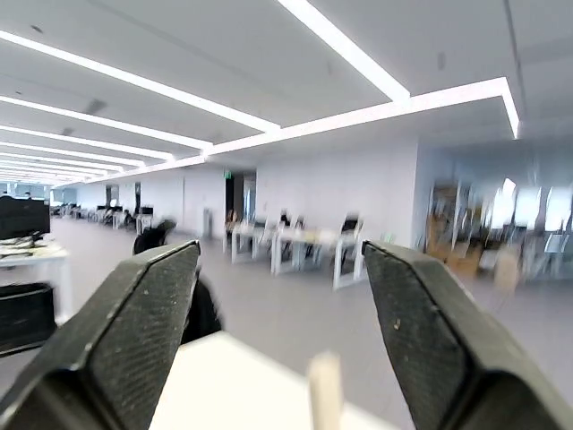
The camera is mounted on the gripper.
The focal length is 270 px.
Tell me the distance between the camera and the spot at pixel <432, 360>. ~6.0 cm.
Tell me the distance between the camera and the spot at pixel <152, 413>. ~6.8 cm.
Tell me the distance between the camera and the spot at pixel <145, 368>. ~6.5 cm.
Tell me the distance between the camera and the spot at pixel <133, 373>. ~6.2 cm.
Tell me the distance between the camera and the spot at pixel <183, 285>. ~8.7 cm.
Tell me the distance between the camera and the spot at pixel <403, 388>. ~7.2 cm.
